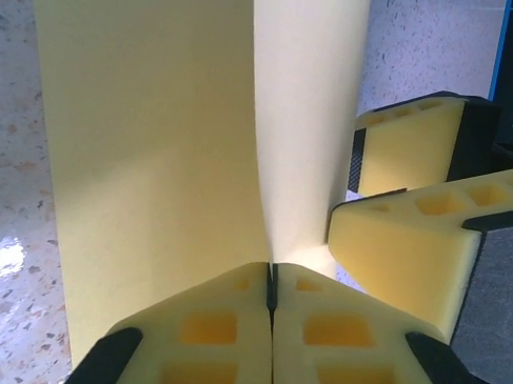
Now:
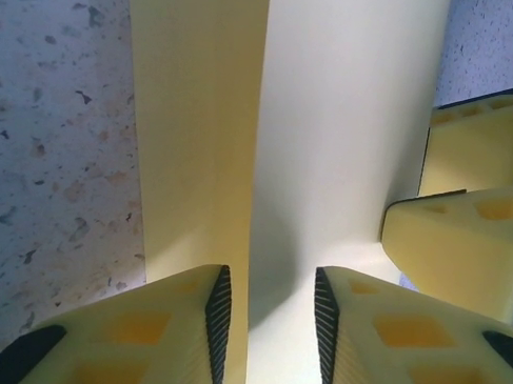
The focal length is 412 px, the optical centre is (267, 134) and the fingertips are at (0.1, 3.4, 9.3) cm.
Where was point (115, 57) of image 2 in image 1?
[21, 58]
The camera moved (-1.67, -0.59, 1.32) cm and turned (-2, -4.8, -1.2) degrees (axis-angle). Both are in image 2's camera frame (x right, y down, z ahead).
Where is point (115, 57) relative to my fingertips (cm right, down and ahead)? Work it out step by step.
In image 1: (21, 58)
Lens distortion: small
Corrected for the turn = (21, 58) rotated by (2, 4.8, 1.2) degrees = (66, 42)
Disparity in x = 66 - 115 = -49 px
Pixels from centre = 66 - 267 = -201 px
Depth = (focal length * move right - pixels from centre * move ahead) / disparity = (412 * (-1.67) - (-201) * 1.32) / (-49) = (-688.04 - (-265.32)) / (-49) = -422.72 / (-49) = 8.6 cm
Right of the camera = (x - centre x) * depth / focal length = (115 - 267) * 8.6 / 412 = -3.2 cm
Down from the camera = (y - centre y) * depth / focal length = (57 - 134) * 8.6 / 412 = -1.6 cm
Offset = (right, down, depth) - fingertips = (-3.2, -1.6, 8.6) - (0.1, 3.4, 9.3) = (-3.3, -5.0, -0.7) cm
If I closed now, would that point be between the fingertips? no
